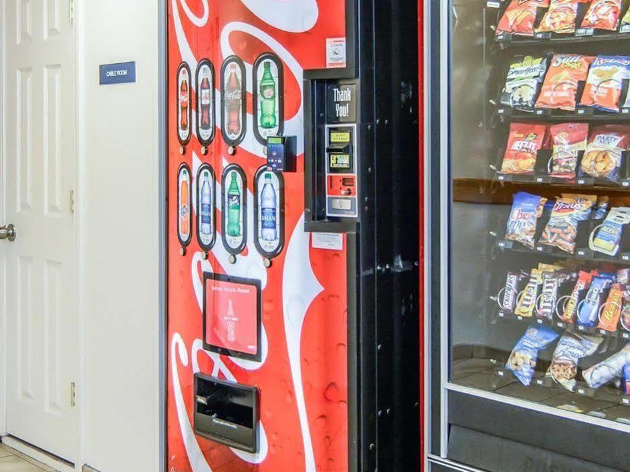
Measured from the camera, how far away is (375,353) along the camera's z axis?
3.19 meters

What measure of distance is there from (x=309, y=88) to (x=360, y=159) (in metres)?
0.28

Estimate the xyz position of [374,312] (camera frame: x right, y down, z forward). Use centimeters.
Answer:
(18, 23, 318)

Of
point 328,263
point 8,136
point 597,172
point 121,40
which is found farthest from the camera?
point 8,136

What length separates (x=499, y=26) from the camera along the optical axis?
292cm

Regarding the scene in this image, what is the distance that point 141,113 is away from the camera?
399cm

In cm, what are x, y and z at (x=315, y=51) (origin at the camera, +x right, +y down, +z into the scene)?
(0, -56, 318)

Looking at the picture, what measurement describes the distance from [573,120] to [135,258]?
1.90 m

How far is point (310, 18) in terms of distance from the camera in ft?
10.4

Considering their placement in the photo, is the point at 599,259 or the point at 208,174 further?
the point at 208,174

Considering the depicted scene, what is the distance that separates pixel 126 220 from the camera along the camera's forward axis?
4.10 metres

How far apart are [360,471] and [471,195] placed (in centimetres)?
90

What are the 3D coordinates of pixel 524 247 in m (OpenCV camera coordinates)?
(0.59, 0.03, 2.94)

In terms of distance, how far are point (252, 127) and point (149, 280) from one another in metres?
0.91

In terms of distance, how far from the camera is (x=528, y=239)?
9.60 ft

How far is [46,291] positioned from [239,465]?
1.59 metres

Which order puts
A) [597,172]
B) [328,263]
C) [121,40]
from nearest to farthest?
[597,172] < [328,263] < [121,40]

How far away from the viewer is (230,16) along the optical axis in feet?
11.1

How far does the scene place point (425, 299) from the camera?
10.3 ft

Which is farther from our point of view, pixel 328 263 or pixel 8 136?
pixel 8 136

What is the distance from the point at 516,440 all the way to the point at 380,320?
556 mm

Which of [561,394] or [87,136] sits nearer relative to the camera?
[561,394]

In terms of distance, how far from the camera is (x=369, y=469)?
3.20 metres
